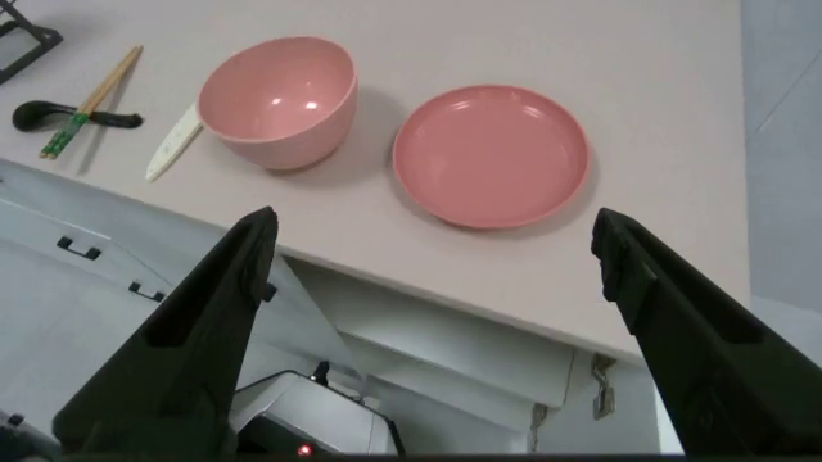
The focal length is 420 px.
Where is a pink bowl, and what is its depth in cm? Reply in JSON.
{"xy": [275, 99], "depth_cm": 42.8}
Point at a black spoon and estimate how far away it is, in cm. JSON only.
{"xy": [31, 117], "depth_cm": 48.4}
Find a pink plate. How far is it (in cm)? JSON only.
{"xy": [489, 153], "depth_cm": 38.8}
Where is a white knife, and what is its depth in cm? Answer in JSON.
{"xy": [172, 141], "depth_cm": 44.1}
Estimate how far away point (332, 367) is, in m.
1.048
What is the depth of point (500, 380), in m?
0.617
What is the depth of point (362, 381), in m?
1.039
